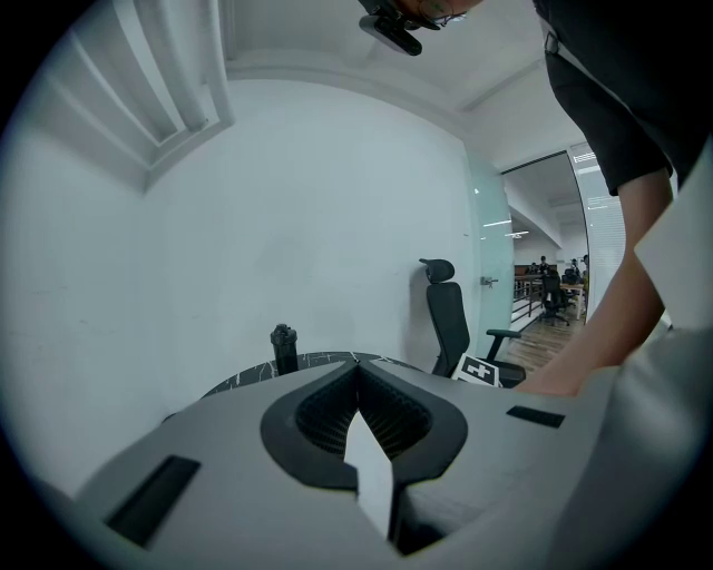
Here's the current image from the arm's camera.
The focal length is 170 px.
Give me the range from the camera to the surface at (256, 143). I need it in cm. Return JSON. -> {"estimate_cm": 72.8}
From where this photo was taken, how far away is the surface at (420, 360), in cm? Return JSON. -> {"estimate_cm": 119.0}
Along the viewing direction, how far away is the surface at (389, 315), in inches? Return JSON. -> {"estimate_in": 42.1}
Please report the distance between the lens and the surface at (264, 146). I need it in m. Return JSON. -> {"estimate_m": 0.747}
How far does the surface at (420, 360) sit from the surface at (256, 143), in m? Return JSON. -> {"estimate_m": 1.845}
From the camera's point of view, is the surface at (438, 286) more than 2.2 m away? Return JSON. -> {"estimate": false}
